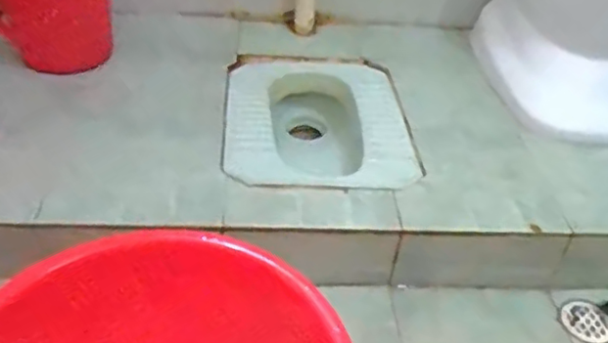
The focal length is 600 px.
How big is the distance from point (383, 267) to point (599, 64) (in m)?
0.683

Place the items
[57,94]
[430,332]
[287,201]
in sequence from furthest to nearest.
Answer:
[57,94] → [287,201] → [430,332]

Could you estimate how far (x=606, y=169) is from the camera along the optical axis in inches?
42.40

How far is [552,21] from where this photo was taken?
1306 mm

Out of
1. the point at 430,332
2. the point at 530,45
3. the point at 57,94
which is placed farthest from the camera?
the point at 530,45

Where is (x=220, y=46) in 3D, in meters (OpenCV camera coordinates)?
(-0.189, -0.284, 1.372)

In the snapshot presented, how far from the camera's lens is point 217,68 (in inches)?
53.78

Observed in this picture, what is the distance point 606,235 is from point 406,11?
27.18 inches

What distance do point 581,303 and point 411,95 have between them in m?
0.552

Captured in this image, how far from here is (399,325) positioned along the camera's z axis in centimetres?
92.9

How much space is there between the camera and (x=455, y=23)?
1.471 m

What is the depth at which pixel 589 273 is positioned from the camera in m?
1.067

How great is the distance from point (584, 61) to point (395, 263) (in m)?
0.659

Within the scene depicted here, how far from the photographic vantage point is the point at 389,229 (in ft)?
3.214

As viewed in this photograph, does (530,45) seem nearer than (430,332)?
No

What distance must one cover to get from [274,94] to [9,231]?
61.5 centimetres

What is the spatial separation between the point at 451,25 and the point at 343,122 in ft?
1.284

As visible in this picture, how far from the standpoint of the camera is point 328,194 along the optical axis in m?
1.052

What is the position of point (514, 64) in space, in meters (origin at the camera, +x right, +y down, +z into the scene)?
(0.479, -0.245, 1.376)

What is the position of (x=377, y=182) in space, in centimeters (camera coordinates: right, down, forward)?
(13.6, 2.0, 112.0)

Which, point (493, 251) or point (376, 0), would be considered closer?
point (493, 251)

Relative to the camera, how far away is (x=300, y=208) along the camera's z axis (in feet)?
3.370

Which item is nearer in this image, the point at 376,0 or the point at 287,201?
the point at 287,201
